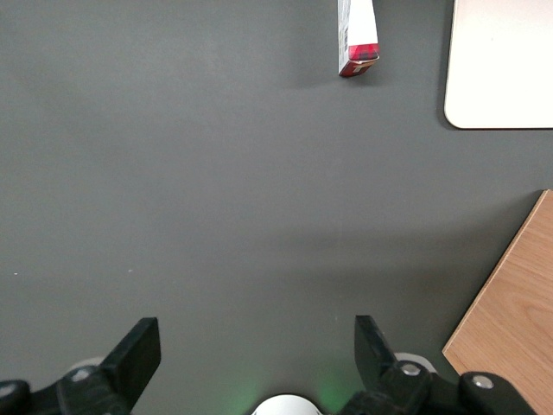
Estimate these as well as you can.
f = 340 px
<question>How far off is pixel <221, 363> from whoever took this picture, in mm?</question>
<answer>655 mm.</answer>
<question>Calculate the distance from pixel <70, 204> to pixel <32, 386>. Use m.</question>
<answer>0.393 m.</answer>
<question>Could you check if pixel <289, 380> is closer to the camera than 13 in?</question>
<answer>No.</answer>
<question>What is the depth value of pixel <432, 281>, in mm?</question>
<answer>616 mm.</answer>
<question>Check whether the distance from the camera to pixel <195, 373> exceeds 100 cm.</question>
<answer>No.</answer>
